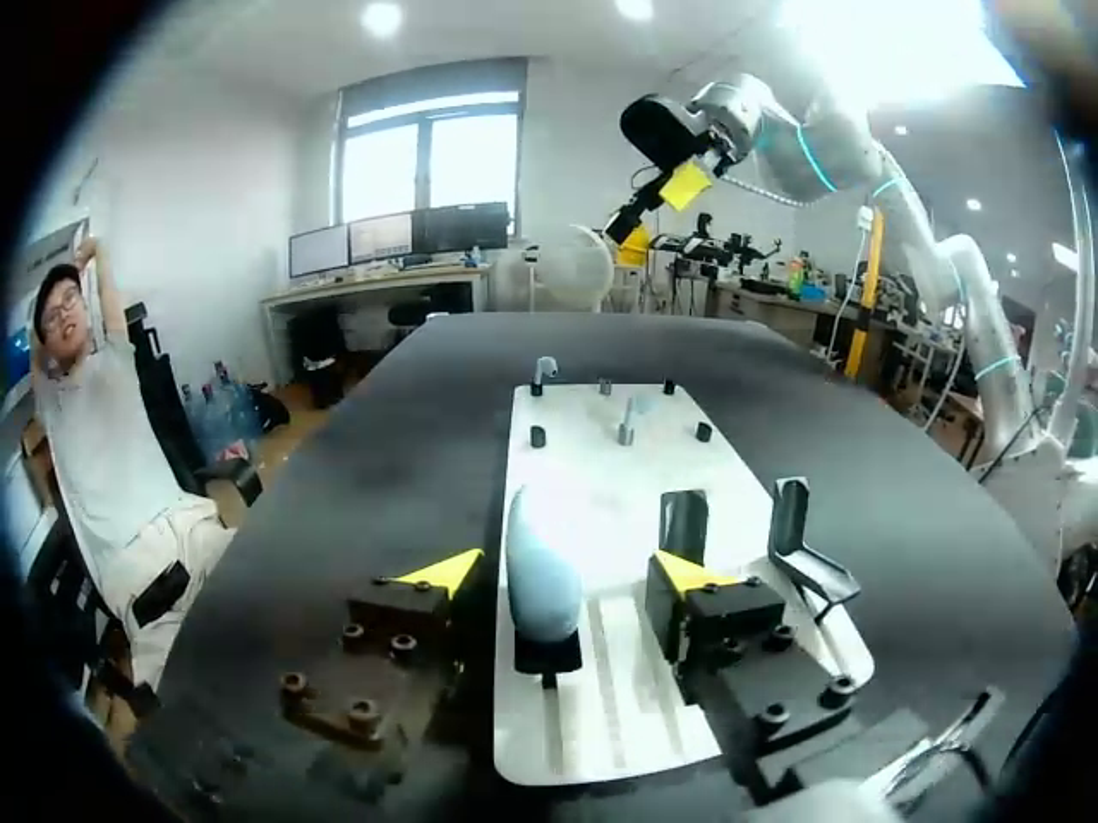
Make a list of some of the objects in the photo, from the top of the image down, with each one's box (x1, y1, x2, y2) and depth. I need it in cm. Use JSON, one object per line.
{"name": "computer monitor", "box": [415, 202, 510, 254], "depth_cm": 208.4}
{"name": "computer monitor", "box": [348, 213, 413, 264], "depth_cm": 200.3}
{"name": "computer monitor", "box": [288, 225, 348, 278], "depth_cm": 191.5}
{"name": "white round fan", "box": [496, 225, 614, 312], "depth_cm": 125.6}
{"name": "white desk", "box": [259, 266, 489, 386], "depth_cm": 177.7}
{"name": "black office chair", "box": [388, 283, 472, 346], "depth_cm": 175.9}
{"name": "white board", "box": [494, 384, 873, 785], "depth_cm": 9.1}
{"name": "black metal bracket", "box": [769, 478, 861, 624], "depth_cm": 11.2}

